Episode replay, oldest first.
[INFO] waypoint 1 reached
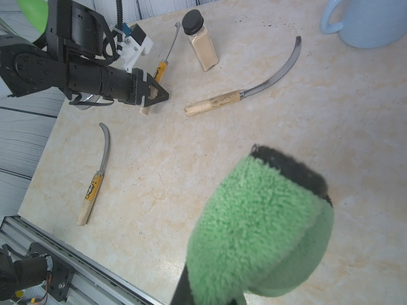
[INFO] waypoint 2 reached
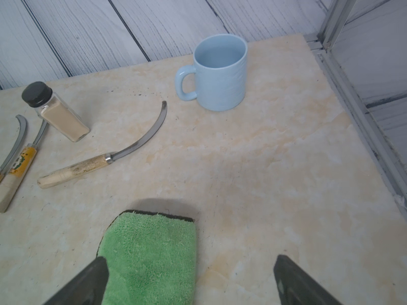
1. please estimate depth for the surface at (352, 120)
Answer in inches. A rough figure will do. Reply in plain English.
The camera is 12 in from the surface at (352, 120).
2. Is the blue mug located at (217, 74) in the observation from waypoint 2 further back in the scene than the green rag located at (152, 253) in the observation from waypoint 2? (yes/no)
yes
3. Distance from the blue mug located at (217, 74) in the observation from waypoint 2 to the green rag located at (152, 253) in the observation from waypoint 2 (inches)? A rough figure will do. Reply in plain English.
About 10 in, straight-line.
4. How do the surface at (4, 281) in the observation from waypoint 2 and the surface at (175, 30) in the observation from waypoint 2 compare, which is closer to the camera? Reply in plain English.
Going with the surface at (4, 281) in the observation from waypoint 2.
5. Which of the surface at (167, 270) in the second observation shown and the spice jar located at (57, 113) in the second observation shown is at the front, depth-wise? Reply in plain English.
The surface at (167, 270) in the second observation shown is closer.
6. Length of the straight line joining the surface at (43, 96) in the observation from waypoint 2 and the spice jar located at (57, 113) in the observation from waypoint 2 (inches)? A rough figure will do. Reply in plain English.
It's about 1 in.
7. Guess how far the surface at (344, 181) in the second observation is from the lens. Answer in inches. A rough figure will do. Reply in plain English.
Its depth is about 10 in.
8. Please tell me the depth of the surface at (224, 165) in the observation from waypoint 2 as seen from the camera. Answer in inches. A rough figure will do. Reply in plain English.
Estimated at 11 in.
